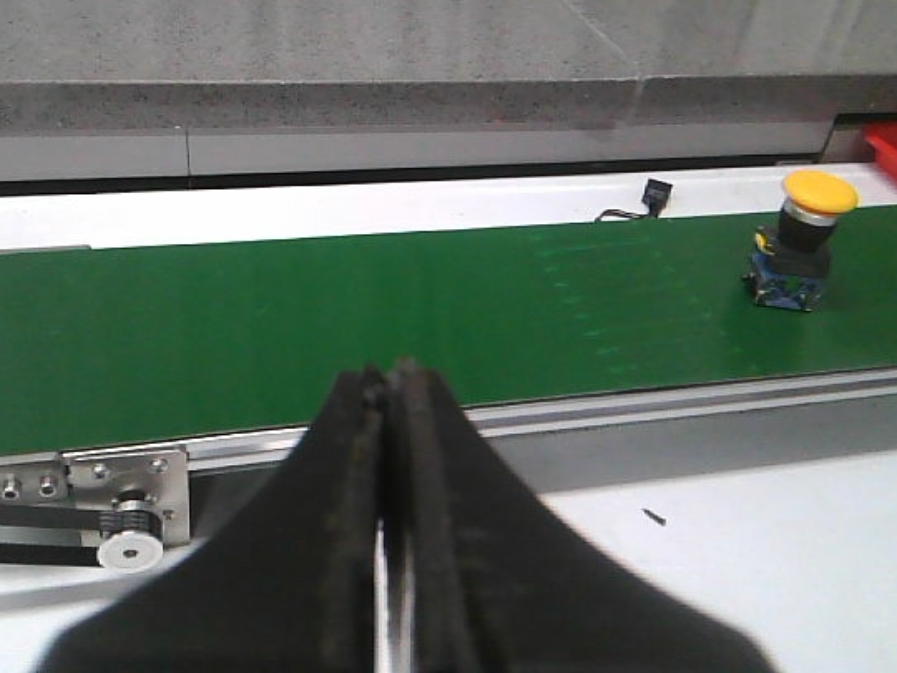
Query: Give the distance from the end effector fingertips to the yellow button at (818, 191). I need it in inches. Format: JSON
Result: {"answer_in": 17.2}
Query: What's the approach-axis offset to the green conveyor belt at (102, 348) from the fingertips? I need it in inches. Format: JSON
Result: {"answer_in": 10.6}
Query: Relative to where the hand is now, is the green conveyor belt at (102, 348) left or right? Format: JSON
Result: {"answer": "left"}
